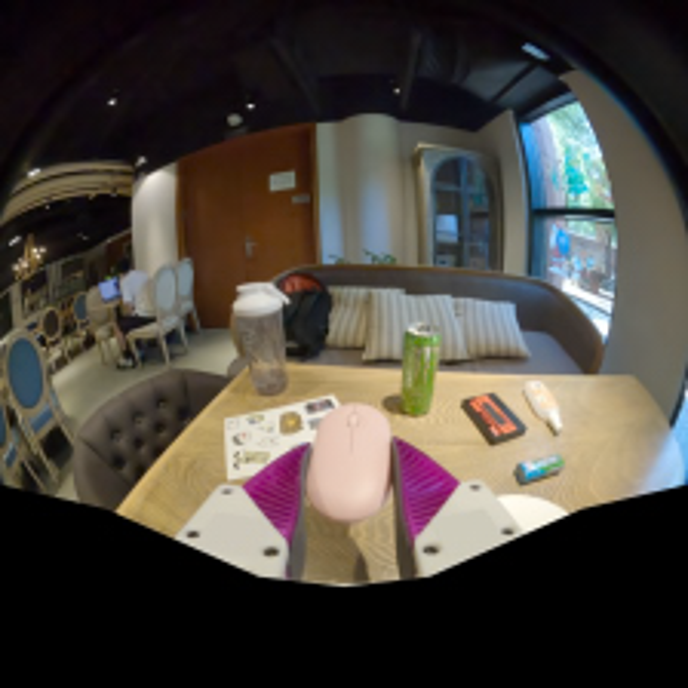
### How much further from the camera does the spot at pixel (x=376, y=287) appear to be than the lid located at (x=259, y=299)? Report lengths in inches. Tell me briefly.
41.1 inches, approximately.

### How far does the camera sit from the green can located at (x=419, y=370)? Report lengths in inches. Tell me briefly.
Approximately 16.1 inches.

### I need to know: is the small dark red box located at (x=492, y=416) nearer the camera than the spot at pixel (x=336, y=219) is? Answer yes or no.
yes

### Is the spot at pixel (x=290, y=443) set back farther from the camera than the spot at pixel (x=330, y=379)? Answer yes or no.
no

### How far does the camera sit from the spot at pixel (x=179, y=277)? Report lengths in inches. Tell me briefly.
Somewhere near 97.1 inches.

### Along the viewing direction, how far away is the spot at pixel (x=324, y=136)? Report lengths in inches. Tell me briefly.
94.2 inches or so.

